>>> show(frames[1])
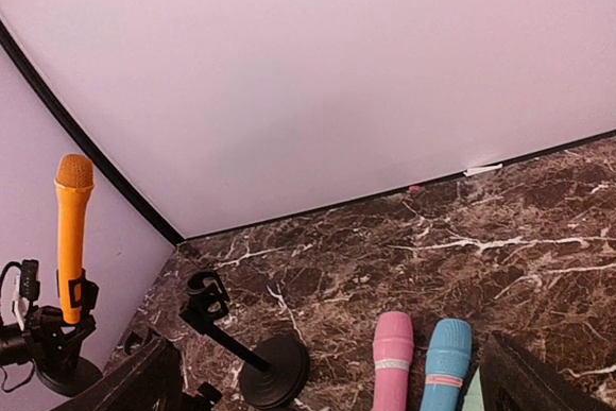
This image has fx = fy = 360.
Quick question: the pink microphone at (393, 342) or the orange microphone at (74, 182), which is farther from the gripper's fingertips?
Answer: The orange microphone
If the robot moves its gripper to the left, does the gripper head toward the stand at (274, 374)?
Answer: Yes
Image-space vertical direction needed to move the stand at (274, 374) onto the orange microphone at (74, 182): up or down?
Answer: Up
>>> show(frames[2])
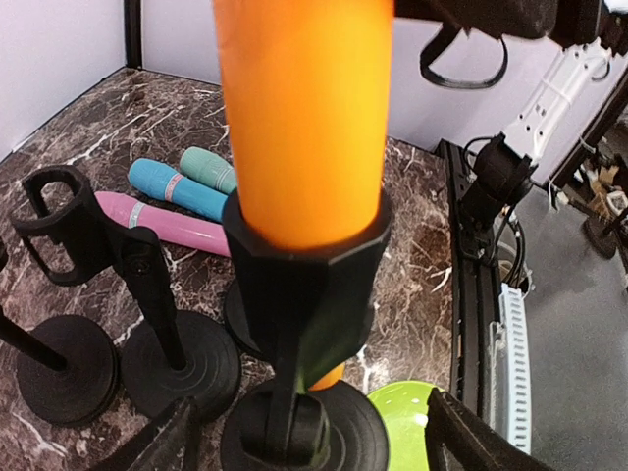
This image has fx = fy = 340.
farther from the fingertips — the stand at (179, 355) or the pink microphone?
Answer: The pink microphone
